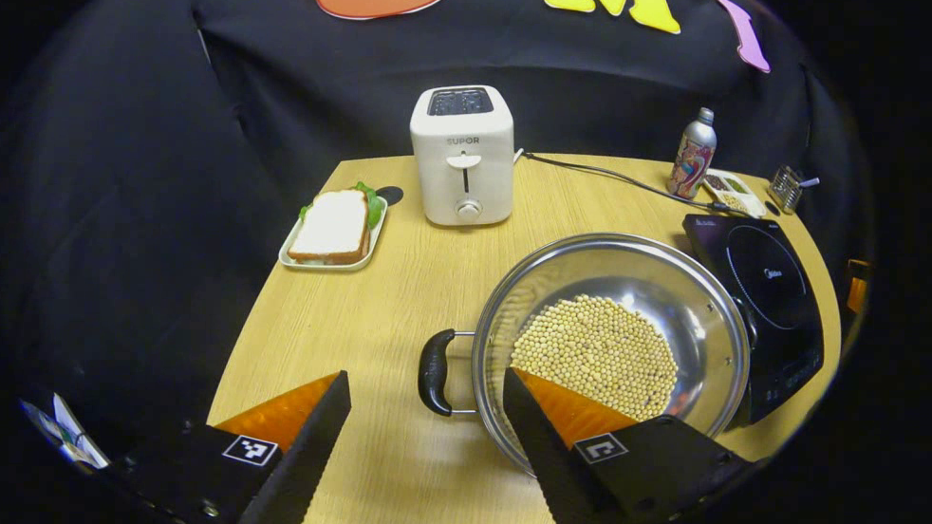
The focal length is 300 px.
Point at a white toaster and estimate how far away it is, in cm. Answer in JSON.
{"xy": [460, 125], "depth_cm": 30.8}
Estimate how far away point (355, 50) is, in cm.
42.1
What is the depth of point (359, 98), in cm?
49.9
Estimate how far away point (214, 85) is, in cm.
44.3
